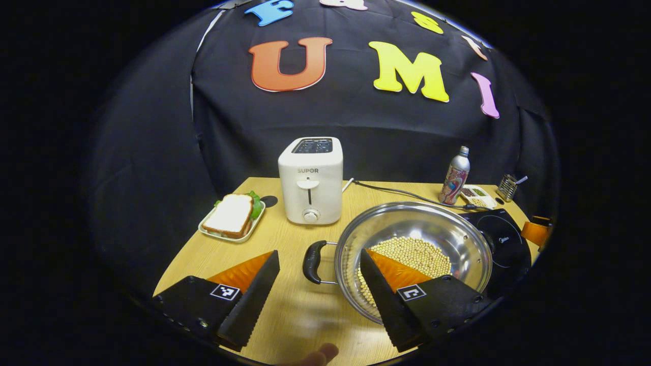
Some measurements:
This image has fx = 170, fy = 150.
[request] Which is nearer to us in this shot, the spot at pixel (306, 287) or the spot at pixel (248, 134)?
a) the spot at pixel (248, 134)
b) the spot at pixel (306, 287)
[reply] b) the spot at pixel (306, 287)
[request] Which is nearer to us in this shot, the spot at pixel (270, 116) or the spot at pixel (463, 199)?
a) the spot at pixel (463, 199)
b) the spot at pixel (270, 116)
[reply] a) the spot at pixel (463, 199)
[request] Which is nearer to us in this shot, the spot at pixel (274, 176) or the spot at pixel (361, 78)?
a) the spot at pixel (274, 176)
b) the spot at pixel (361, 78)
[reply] b) the spot at pixel (361, 78)
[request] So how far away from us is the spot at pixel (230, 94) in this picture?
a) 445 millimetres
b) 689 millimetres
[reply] a) 445 millimetres
